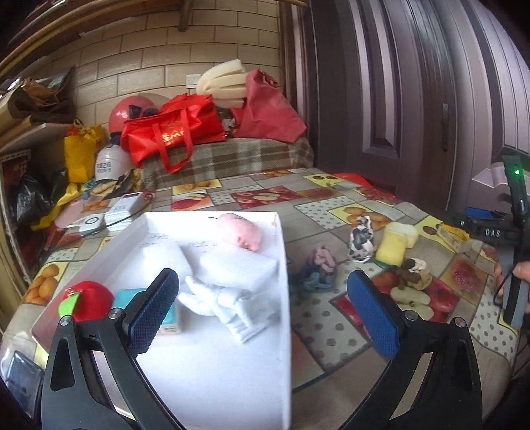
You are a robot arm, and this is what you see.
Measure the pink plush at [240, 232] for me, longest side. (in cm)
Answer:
About 6.6 centimeters.
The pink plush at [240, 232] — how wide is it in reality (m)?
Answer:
About 0.039 meters.
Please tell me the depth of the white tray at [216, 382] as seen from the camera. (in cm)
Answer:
About 11.8 centimeters.
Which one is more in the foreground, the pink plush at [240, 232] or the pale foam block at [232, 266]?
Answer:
The pale foam block.
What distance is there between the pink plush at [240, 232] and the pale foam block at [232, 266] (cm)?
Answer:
About 5.6 centimeters.
